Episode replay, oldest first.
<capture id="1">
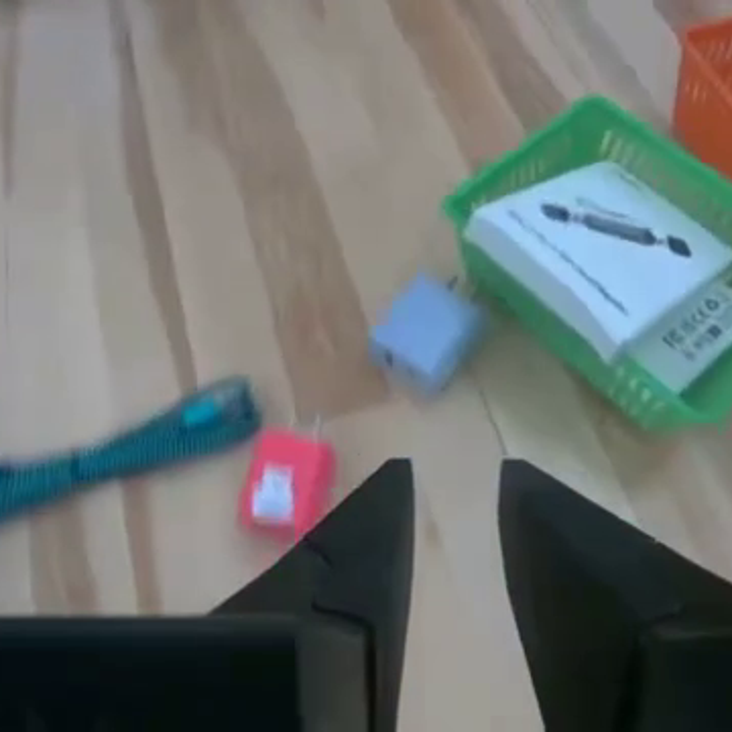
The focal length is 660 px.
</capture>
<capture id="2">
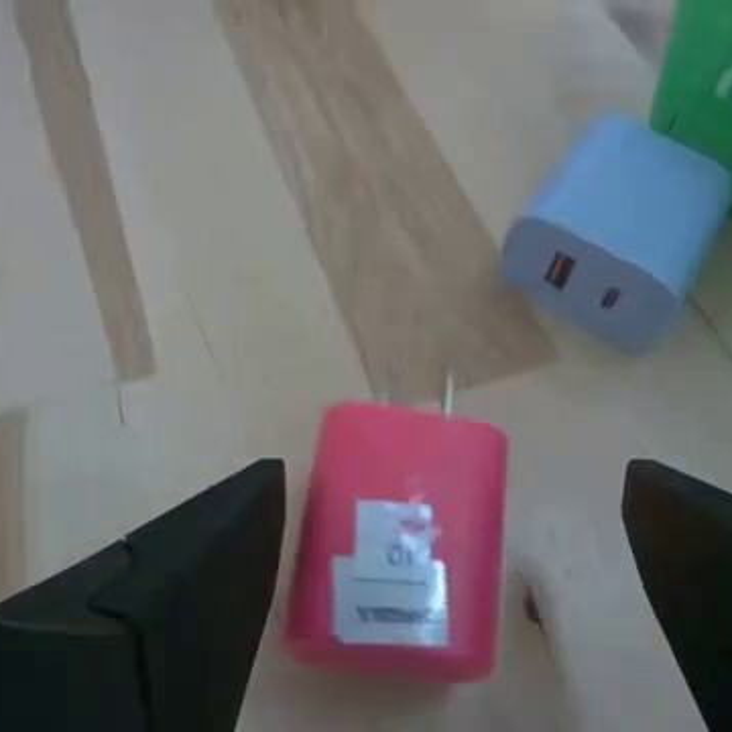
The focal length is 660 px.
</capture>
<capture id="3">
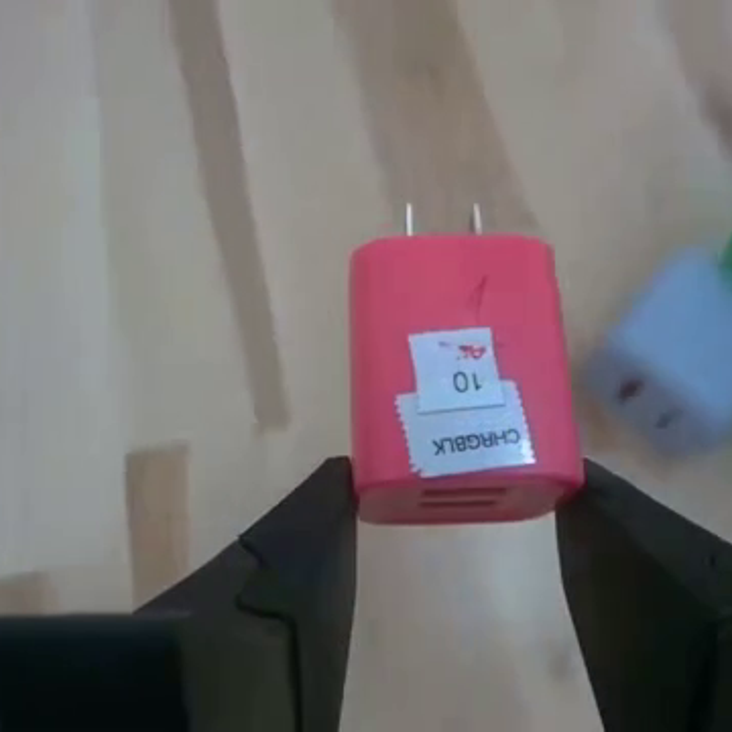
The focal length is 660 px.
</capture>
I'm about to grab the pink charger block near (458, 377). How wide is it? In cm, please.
3.1 cm.
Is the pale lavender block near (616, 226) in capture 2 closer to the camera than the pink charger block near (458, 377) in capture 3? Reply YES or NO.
NO.
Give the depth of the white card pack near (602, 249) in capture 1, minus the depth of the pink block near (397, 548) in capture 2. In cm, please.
18.2 cm.
